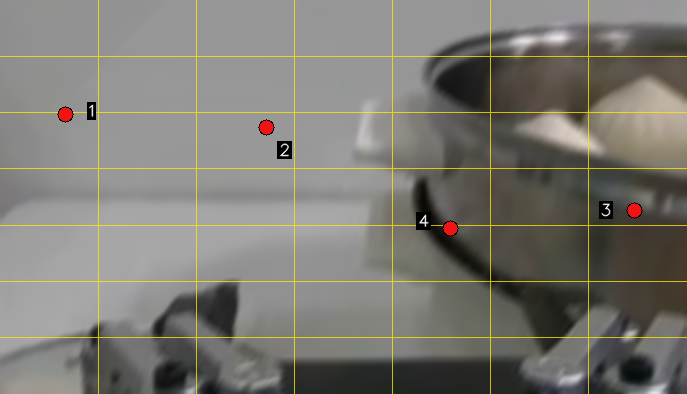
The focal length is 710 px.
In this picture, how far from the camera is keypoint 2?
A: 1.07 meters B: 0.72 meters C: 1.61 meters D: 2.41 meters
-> B: 0.72 meters
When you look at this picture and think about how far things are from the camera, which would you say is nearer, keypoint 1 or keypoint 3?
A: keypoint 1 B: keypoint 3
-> B: keypoint 3
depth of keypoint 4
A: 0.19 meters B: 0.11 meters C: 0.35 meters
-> C: 0.35 meters
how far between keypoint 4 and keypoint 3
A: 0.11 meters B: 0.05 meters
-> A: 0.11 meters
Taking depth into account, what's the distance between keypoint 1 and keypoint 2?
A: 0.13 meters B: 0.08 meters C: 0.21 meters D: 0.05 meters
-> C: 0.21 meters
